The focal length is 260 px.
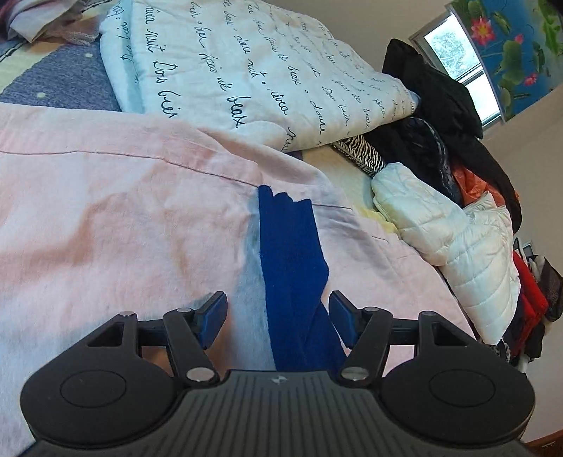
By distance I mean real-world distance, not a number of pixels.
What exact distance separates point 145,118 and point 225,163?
2.66 inches

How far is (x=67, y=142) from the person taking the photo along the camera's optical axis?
0.376 feet

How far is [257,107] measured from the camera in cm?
24.2

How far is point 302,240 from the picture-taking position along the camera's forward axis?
0.199 meters

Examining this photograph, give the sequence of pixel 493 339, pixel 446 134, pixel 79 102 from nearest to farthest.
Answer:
pixel 79 102 → pixel 493 339 → pixel 446 134

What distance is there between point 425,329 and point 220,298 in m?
0.092

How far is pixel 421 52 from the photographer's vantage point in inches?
46.53

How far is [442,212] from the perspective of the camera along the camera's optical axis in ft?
1.367

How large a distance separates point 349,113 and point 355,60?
34.0cm

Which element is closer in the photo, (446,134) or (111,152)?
(111,152)

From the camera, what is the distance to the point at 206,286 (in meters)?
0.139

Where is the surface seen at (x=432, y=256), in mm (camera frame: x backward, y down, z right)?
(-399, 40, 265)

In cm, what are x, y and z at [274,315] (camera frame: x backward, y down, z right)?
(-15.1, 4.8, -0.2)

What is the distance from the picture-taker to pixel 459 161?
537 mm

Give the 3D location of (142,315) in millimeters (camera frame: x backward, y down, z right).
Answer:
(-110, 39, -65)

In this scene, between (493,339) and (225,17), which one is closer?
(225,17)

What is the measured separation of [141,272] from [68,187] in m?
0.061

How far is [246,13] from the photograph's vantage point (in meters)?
0.322

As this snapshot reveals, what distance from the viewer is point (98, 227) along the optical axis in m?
0.109

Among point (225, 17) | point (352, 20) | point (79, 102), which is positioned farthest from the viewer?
point (352, 20)

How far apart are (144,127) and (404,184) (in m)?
0.417

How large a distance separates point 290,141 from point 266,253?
0.505 feet

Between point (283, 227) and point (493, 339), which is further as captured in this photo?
point (493, 339)
